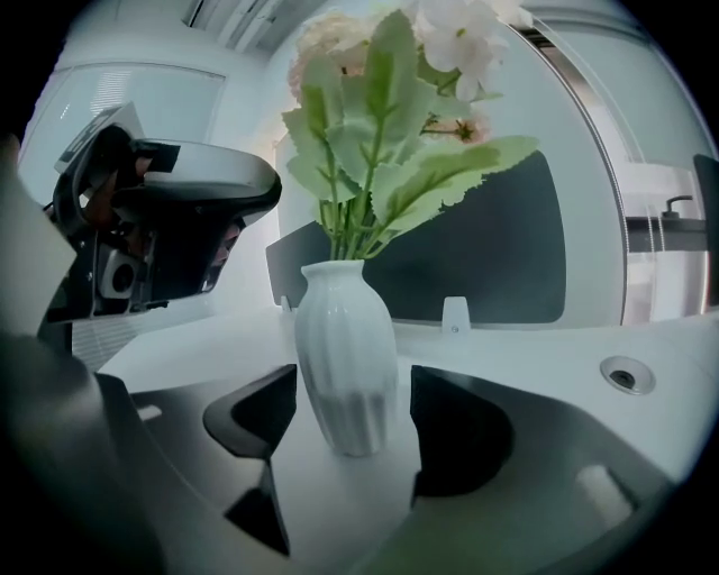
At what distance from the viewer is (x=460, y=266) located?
223mm

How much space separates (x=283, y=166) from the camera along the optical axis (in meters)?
0.756

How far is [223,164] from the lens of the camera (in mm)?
61

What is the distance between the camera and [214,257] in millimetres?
96

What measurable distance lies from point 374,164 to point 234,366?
0.302 m

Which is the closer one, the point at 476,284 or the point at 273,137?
the point at 476,284

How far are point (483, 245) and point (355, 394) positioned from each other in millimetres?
235

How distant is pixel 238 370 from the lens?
0.201 m

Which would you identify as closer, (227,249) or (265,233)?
(227,249)

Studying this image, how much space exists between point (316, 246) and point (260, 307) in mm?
510

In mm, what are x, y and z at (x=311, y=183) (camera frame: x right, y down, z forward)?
(-23, -49, 73)

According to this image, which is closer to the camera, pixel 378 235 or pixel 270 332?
pixel 378 235

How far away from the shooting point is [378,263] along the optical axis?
1.023ft

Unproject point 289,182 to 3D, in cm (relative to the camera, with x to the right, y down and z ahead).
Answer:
(-34.8, -51.2, 73.5)

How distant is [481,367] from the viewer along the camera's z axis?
0.477ft

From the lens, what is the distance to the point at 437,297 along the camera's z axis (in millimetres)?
253

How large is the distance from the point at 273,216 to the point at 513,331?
1039 millimetres

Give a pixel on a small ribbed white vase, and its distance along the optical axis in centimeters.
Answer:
[346,347], 8.0 centimeters
